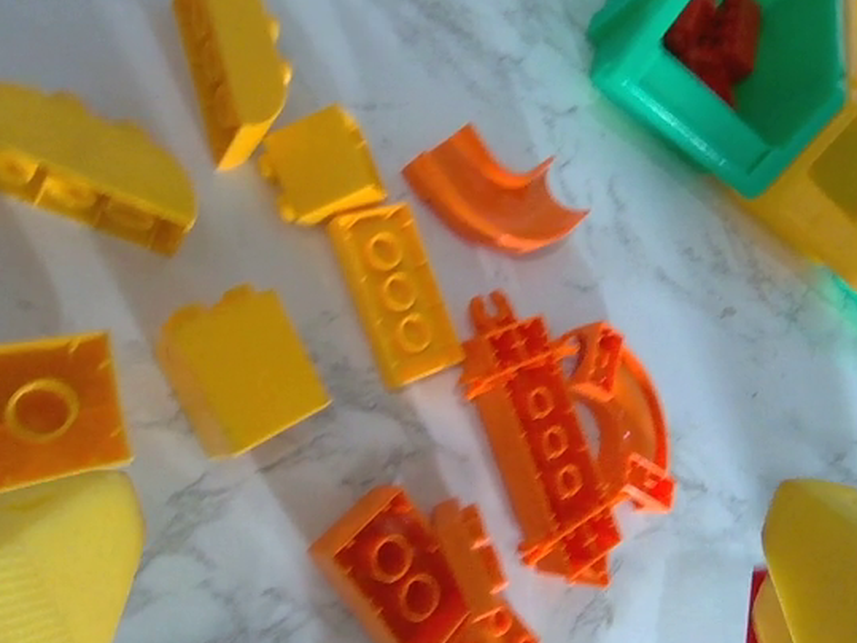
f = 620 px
Question: A tight bounding box around the small yellow block at (234, 360) must grow to also include the orange curved brick at (492, 206). Which side edge has to be pushed outward, the right or left one?
Answer: right

Question: If paper is unrolled rightward across the image from beyond both, which of the small yellow block at (234, 360) or the orange curved brick at (492, 206) vanishes under it second?
Answer: the orange curved brick

Question: A time-of-flight sensor at the camera times light round trips. Which gives the longer round trip: the orange curved brick at (492, 206) or the small yellow block at (234, 360)?
Answer: the orange curved brick

Question: Which wording, farther from or closer to, turns 'the orange curved brick at (492, 206) is ___ the lens than the small yellow block at (234, 360)' into a correct statement?
Answer: farther from

